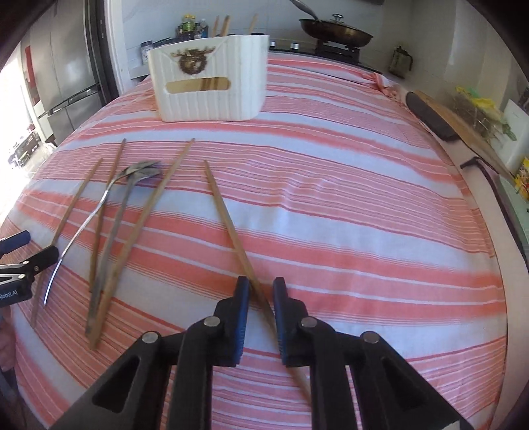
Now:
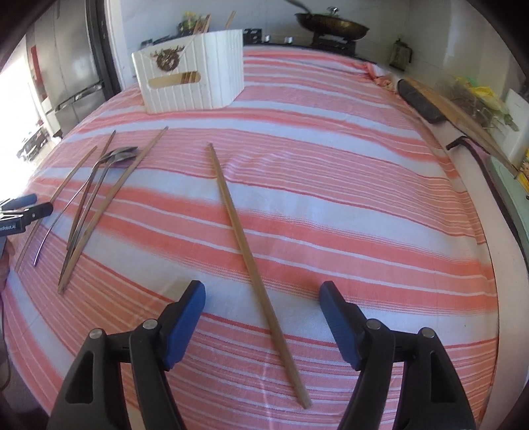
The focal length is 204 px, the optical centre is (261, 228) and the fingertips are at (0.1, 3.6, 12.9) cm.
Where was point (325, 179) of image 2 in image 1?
[374, 207]
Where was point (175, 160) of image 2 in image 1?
[216, 182]
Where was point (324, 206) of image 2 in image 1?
[380, 236]
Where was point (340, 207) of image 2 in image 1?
[391, 236]
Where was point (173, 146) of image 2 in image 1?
[207, 163]
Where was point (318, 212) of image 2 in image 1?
[377, 243]
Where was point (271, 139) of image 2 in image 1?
[317, 160]
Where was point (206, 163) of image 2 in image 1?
[256, 187]
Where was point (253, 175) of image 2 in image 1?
[310, 203]
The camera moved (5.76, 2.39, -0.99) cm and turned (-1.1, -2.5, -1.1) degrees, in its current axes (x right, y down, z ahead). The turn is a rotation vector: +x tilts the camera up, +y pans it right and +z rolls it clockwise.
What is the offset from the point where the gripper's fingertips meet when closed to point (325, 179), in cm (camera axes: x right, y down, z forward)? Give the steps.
Same point in image 1: (374, 207)
Lens distortion: too large to triangulate
Depth: about 17.5 cm
Right of the camera: about 5.8 cm
Down from the camera: about -4.4 cm
From the fingertips = (right, down, depth) - fingertips = (5.8, -4.4, 17.5) - (0.1, 3.6, 12.9) = (5.7, -8.0, 4.6) cm
Is that point where the fingertips would close? no
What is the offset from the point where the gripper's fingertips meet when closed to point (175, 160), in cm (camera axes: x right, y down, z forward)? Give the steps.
Same point in image 1: (216, 182)
Lens distortion: too large to triangulate
Depth: about 19.2 cm
Right of the camera: about -9.0 cm
Down from the camera: about -7.1 cm
From the fingertips = (right, down, depth) - fingertips = (-9.0, -7.1, 19.2) - (0.1, 3.6, 12.9) = (-9.1, -10.7, 6.3) cm
Is that point where the fingertips would close? no
